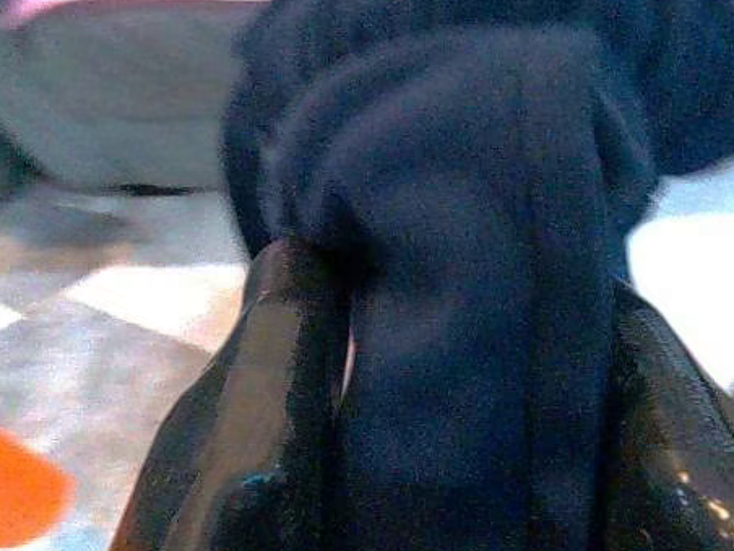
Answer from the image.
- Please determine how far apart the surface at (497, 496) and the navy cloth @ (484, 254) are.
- 2.5 centimetres
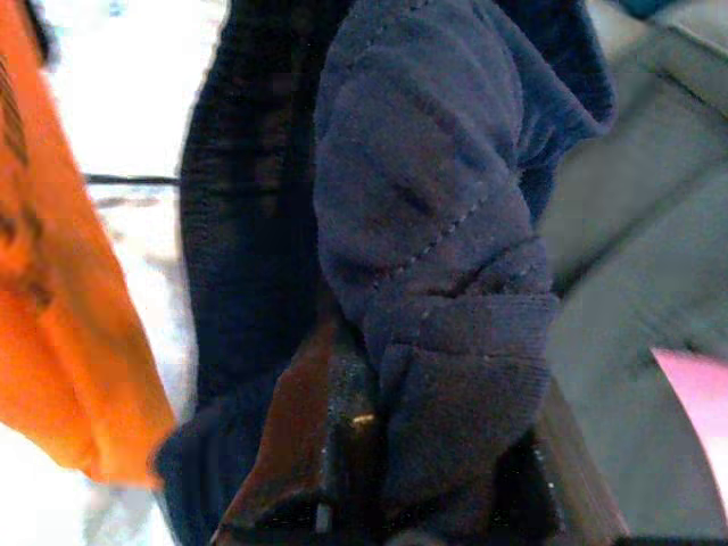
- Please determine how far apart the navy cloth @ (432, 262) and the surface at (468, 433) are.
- 2.2 centimetres
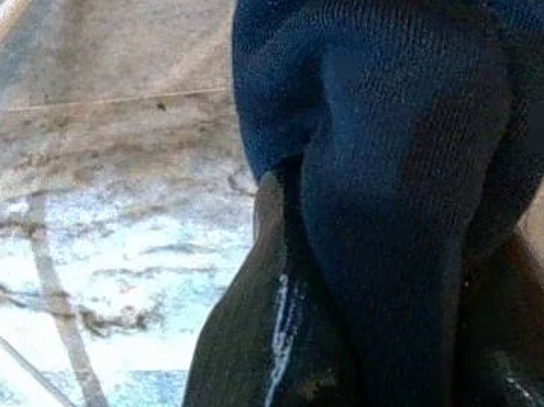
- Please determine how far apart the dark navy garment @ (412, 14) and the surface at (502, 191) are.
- 2.1 centimetres
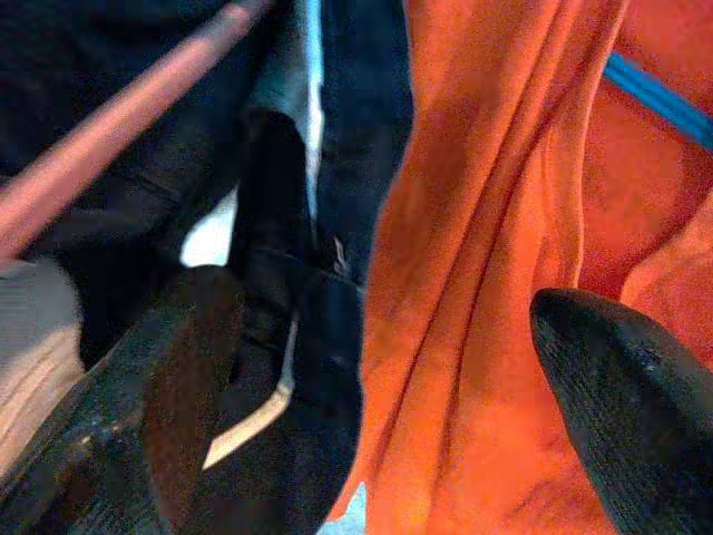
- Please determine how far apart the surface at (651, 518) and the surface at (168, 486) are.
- 7.0 centimetres
